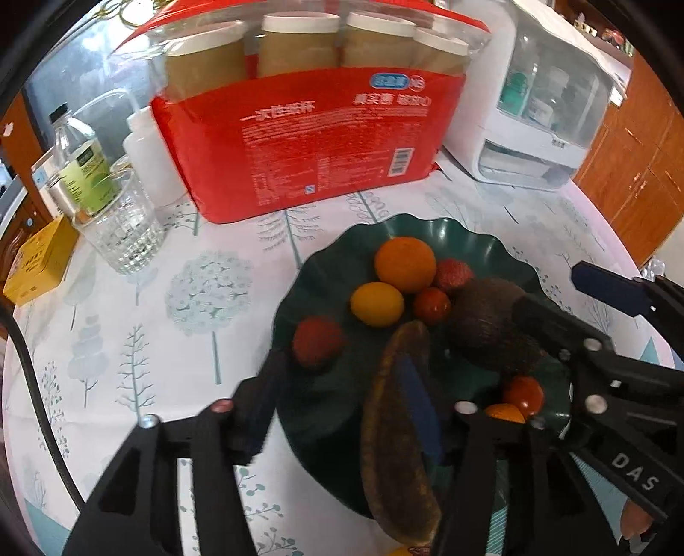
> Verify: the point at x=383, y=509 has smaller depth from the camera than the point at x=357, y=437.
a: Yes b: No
a
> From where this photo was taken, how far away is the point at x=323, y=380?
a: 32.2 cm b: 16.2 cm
b
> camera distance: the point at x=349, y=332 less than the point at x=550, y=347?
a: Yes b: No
b
